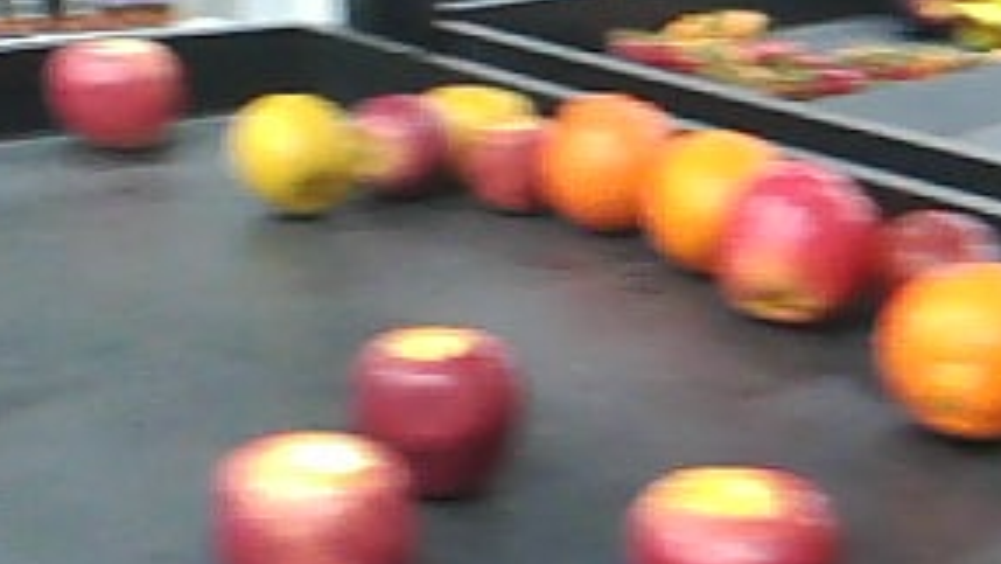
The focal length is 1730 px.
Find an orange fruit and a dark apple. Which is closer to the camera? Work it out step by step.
Orange fruit: pixel (985, 348), depth ≈ 85.8 cm
Dark apple: pixel (729, 548), depth ≈ 63.4 cm
Comparison: 63.4 < 85.8
Answer: dark apple
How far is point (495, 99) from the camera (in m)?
1.326
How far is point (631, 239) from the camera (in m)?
1.229
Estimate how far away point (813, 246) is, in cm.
102.5
